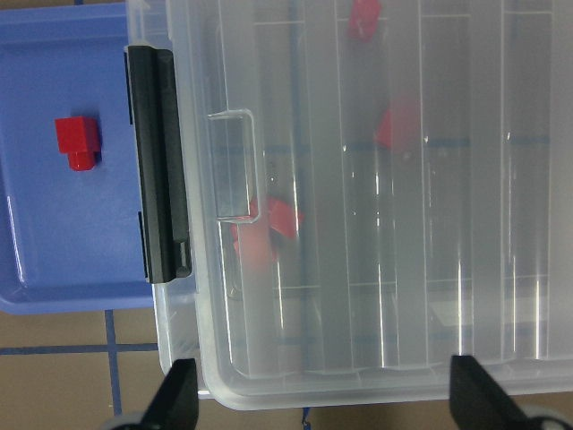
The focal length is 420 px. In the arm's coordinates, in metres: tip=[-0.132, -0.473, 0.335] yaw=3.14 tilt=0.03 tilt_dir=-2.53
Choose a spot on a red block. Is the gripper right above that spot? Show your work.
Red block: pixel (76, 132)
Where the gripper would land: (295, 237)
Offset right in the image ≈ -0.237 m
Offset up in the image ≈ 0.125 m
Image right, in the arm's axes = (cos(yaw), sin(yaw)) = (cos(3.14), sin(3.14)) = (-1.000, 0.002)
Image up, in the arm's axes = (-sin(yaw), cos(yaw)) = (-0.002, -1.000)
Move = offset right · image right + offset up · image up = -0.237 · (-1.000, 0.002) + 0.125 · (-0.002, -1.000) = (0.237, -0.125) m
New position = tip + move = (-0.132, -0.473) + (0.237, -0.125) = (0.105, -0.598) m
Length of the move = √(0.237² + (-0.125)²) = 0.268 m
Lined up (within 0.02 m)? 0.268 ≥ 0.02, so no
